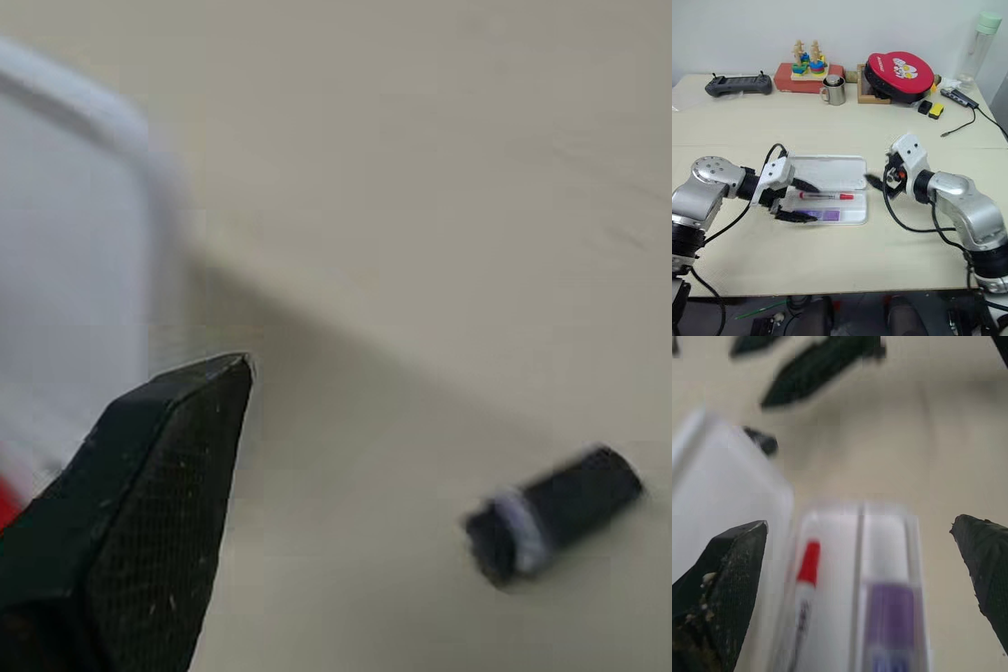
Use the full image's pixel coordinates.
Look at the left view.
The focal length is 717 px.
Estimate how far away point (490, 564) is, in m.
0.15
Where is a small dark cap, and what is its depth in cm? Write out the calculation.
Position in the image: (553, 508)
Edges: (476, 563), (622, 458)
Span in pixels = √((622 - 476)² + (563 - 458)²) = 180 px
Actual span ≈ 4.1 cm
Distance = focal length · actual span / span in pixels = 717 · 4.1 / 180 = 16.3 cm
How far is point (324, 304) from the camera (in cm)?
20.4
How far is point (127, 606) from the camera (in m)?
0.06
